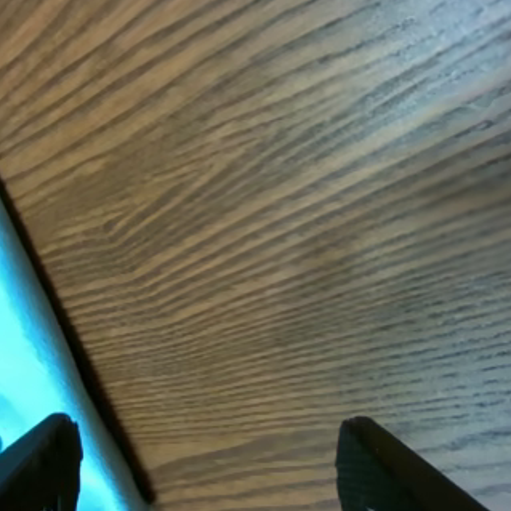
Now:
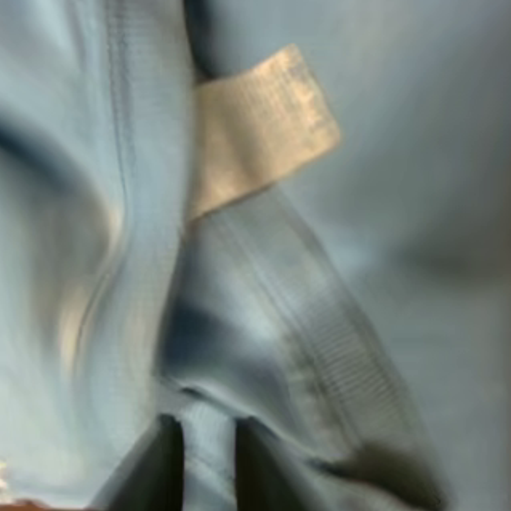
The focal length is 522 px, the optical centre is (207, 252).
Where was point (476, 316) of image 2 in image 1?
[45, 327]
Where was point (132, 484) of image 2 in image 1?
on the gripper
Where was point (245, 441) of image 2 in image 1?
on the gripper
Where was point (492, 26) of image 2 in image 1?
out of view
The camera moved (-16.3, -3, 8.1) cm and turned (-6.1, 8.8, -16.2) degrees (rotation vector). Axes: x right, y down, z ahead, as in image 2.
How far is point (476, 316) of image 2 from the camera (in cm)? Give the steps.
In image 1: (45, 327)
Lens distortion: small
Without the rotation = (45, 327) rotated by (6.1, -8.8, 16.2) degrees = (-54, 212)
Shift in x = -54 − 476 = -530 px
Pixels from centre = -54 − 207 = -261 px
Depth = (focal length × move right − pixels from centre × move ahead) ÷ shift = (522 × (-16.3) − (-261) × 8.1) ÷ (-530) = (-8508.6 − (-2114.1)) ÷ (-530) = -6394.5 ÷ (-530) = 12.1 cm
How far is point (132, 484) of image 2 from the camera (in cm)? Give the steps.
In image 1: it moves with the camera, so can't triangulate
Depth by eye ≈ 6.6 cm
